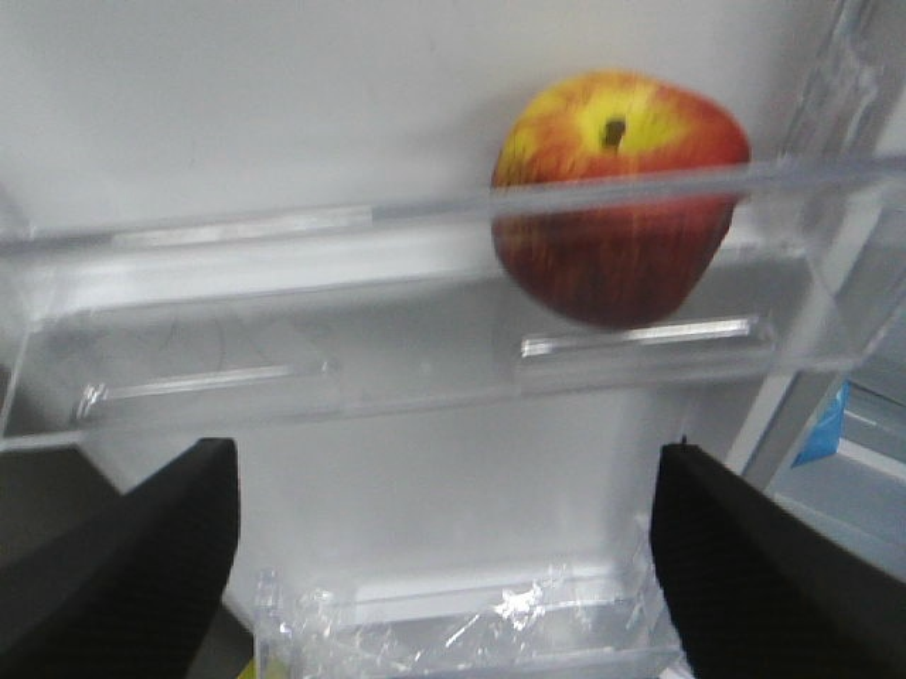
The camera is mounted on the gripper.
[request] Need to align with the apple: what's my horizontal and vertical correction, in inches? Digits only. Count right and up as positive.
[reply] (2.0, 0.5)
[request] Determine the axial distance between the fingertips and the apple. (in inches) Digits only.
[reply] 3.8
